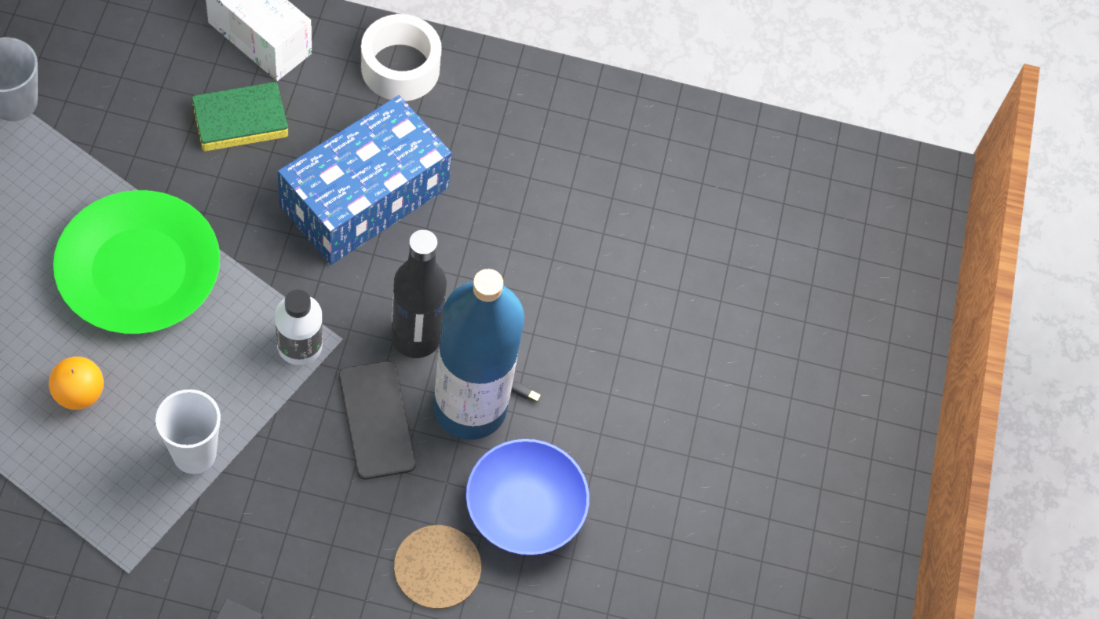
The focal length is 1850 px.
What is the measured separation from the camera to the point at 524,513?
2.14m

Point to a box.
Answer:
(364, 179)

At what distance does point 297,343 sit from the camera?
214.5 cm

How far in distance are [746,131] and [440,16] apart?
931mm

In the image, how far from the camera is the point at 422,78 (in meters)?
2.35

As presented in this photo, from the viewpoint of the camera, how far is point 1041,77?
325.3 centimetres

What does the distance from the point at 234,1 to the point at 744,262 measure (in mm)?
723

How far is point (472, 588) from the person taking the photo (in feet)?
6.86

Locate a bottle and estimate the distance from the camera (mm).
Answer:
[418,298], 2090 mm

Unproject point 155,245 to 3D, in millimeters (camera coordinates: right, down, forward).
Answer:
(-477, -78, 2246)

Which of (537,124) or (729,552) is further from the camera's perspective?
(537,124)

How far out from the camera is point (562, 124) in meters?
2.39

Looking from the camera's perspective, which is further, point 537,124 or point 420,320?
point 537,124

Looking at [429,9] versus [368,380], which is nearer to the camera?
[368,380]

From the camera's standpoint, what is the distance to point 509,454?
2148 mm

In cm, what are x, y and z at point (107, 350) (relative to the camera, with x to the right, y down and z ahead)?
(-52.1, 4.8, 218.0)

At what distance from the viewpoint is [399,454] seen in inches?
84.68

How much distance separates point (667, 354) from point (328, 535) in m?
0.47

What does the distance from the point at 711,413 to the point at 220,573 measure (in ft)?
1.99
